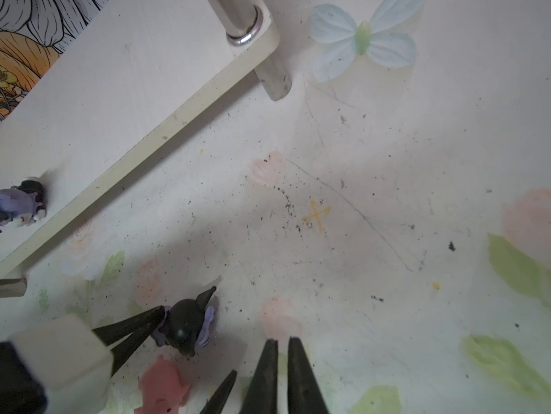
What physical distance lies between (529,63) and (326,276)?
197mm

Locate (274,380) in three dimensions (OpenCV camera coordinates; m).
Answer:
(0.000, 0.050, 0.068)

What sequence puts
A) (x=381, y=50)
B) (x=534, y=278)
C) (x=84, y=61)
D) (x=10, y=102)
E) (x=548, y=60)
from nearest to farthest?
1. (x=534, y=278)
2. (x=548, y=60)
3. (x=381, y=50)
4. (x=84, y=61)
5. (x=10, y=102)

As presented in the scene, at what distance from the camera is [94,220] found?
1.037ft

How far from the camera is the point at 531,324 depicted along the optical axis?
12.8cm

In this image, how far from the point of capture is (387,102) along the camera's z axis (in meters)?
0.191

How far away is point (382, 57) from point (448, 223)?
140mm

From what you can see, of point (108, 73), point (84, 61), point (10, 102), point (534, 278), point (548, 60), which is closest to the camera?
point (534, 278)

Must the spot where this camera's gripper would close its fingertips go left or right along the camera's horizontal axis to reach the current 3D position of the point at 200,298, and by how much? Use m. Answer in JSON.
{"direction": "left", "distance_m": 0.068}

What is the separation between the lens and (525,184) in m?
0.144

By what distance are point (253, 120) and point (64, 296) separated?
32.9cm

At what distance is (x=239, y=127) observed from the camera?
0.249 meters

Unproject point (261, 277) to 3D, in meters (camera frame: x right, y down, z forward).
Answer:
(-0.012, 0.059, 0.202)

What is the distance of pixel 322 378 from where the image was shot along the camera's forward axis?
0.543 feet

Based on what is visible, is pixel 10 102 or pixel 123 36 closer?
pixel 123 36

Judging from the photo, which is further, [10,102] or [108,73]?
[10,102]

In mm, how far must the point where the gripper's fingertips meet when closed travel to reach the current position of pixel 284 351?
104

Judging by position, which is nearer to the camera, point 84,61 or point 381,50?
point 381,50

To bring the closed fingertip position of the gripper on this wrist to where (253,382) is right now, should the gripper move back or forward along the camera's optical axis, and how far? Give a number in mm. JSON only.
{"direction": "back", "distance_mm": 25}

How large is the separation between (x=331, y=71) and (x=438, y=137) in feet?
0.355

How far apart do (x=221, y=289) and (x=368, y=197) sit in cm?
15.1

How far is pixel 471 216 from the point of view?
151mm

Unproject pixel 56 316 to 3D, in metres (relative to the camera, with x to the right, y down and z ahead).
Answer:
(-0.289, 0.136, 0.307)

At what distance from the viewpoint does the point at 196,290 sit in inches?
8.92

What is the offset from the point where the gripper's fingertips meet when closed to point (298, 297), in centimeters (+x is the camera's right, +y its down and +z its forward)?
(1.7, 1.5, 9.4)

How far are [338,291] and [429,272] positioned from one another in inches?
2.50

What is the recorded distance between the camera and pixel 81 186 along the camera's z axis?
225 mm
